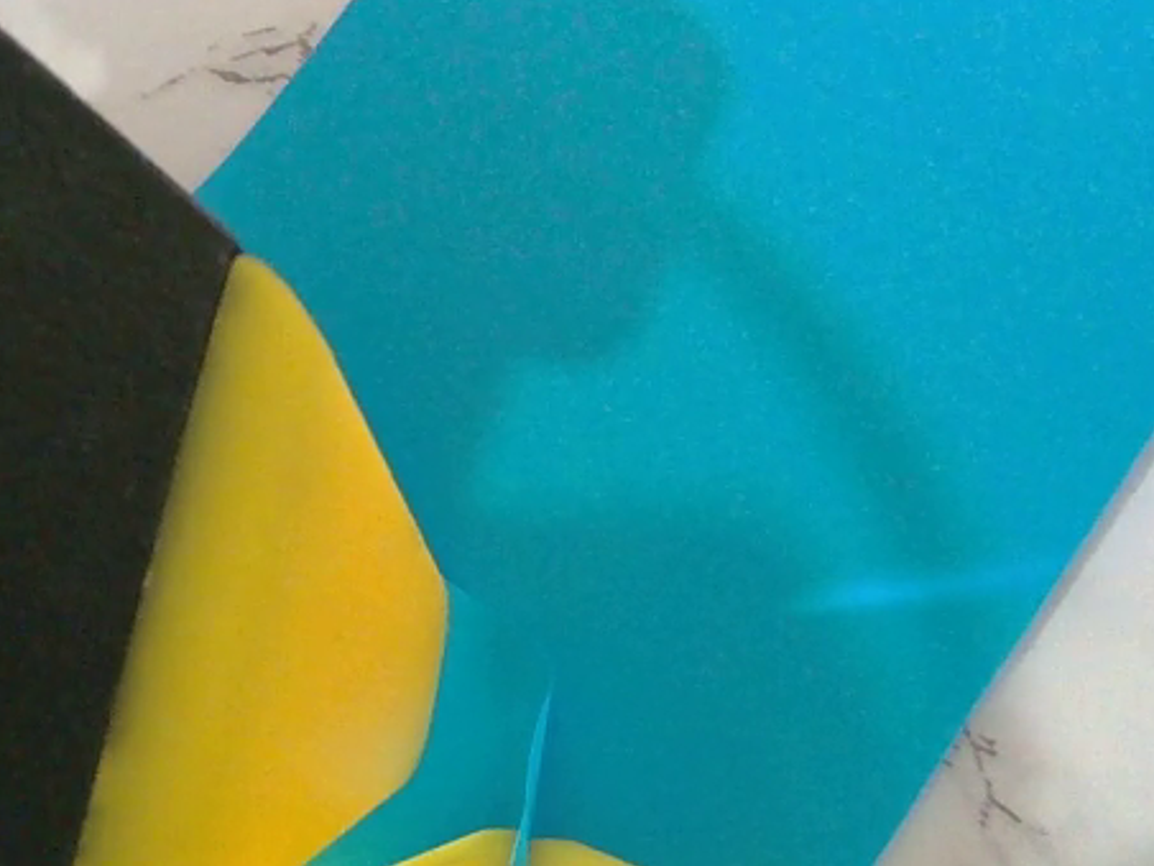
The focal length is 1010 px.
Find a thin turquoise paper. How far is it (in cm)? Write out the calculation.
Position in the image: (767, 249)
Edge pixels: (348, 12), (1105, 507)
Size in pixels = √((1105 - 348)² + (507 - 12)²) = 904 px
Actual size ≈ 9.9 cm
Distance = focal length × actual size / size in pixels = 1010 × 9.9 / 904 = 11.1 cm
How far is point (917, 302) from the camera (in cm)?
10.2
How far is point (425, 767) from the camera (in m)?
0.100
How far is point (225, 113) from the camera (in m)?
0.118
